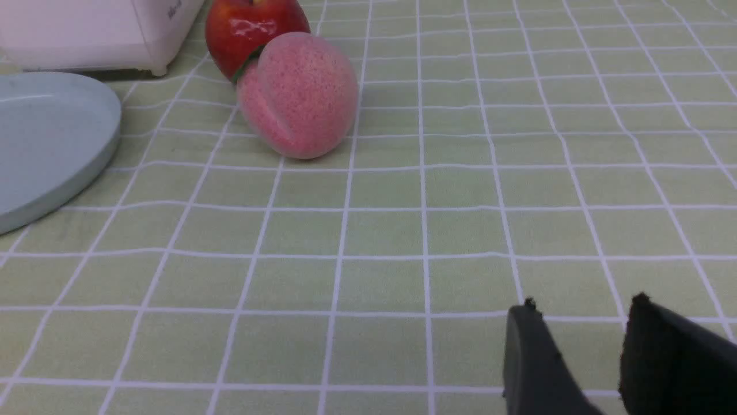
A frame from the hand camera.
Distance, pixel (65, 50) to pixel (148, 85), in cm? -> about 6.2 cm
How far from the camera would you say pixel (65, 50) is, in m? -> about 0.403 m
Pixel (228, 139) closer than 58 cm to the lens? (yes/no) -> yes
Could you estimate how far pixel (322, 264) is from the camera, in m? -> about 0.284 m
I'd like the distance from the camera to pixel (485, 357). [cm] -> about 23.9 cm
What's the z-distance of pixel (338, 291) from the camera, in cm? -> about 27.0 cm
